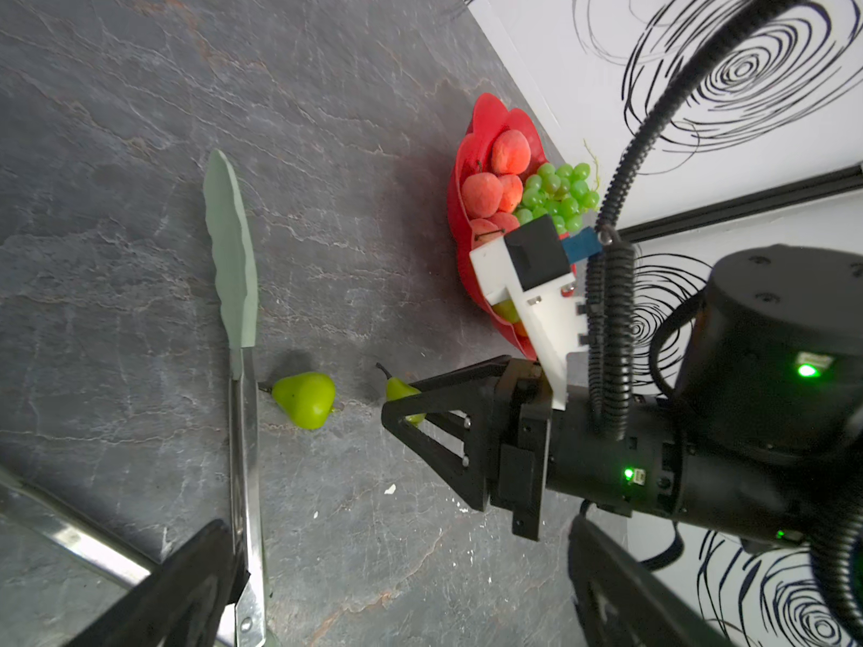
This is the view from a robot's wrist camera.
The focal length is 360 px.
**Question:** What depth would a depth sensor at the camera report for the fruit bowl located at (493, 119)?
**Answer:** 36.7 cm

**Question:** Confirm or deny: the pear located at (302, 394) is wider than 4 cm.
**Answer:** no

